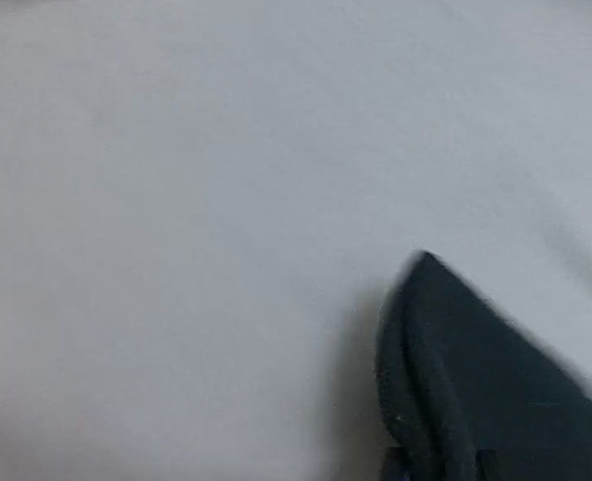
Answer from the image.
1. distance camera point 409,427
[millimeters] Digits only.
116
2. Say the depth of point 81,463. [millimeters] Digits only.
111
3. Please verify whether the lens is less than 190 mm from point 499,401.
yep
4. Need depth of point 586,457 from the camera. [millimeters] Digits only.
135
